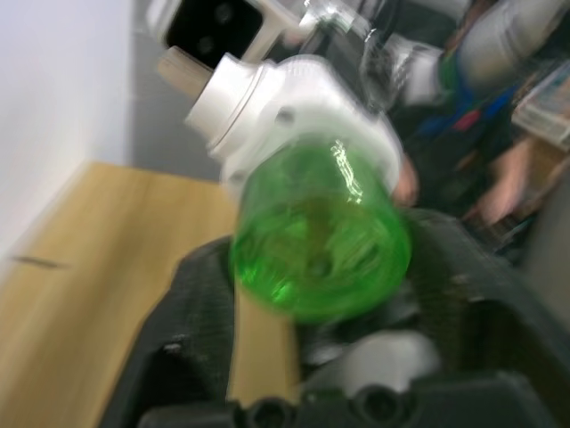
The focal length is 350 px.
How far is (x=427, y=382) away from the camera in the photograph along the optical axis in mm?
58

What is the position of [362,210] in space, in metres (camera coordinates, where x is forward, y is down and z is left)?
(0.087, -0.001, -0.019)

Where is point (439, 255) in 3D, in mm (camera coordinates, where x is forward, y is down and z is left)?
(72, 9, -32)

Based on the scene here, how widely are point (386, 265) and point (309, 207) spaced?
2.6cm

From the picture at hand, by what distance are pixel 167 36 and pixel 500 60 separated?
254mm

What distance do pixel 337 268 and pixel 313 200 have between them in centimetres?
2.2

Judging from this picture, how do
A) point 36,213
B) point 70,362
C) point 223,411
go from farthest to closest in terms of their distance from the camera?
1. point 36,213
2. point 70,362
3. point 223,411

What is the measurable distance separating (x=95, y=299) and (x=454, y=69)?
0.418 metres

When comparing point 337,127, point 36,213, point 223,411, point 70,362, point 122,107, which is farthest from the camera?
point 122,107

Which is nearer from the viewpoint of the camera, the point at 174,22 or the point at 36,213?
the point at 174,22

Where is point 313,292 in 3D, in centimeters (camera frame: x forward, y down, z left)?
(9.8, 2.2, -0.8)

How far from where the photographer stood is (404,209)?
0.307ft

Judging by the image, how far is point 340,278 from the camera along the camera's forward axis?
9.6cm

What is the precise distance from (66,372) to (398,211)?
331mm

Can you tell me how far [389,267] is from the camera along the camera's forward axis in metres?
0.092

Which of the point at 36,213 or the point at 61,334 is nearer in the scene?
the point at 61,334

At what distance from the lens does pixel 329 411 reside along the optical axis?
0.188ft

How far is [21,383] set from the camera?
0.914 ft

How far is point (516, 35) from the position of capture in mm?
258

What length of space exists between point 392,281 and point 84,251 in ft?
1.345

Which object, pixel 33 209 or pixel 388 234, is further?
pixel 33 209

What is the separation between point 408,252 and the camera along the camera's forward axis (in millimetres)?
86

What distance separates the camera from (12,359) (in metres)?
0.289
